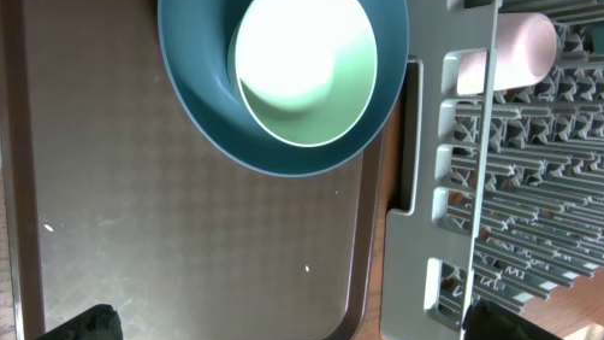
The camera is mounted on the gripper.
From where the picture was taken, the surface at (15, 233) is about 24.2 cm away.
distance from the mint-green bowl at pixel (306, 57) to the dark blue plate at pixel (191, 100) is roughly 10.9 cm
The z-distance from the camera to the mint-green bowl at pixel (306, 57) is 32.7 cm.
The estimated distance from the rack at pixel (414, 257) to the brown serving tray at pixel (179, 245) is 23.0 cm.
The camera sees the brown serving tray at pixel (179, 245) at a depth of 30.4 cm.
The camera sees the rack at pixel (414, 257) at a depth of 39.3 cm.
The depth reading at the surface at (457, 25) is 33.4 cm.
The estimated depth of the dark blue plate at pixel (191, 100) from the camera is 26.6 cm.
